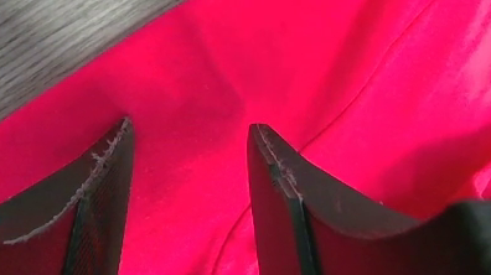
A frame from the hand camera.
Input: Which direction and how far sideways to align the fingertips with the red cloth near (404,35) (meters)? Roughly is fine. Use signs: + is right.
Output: 0.08
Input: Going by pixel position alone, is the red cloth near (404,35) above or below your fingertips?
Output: above
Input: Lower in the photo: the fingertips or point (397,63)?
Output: the fingertips
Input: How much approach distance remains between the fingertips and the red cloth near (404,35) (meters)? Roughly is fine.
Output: 0.05
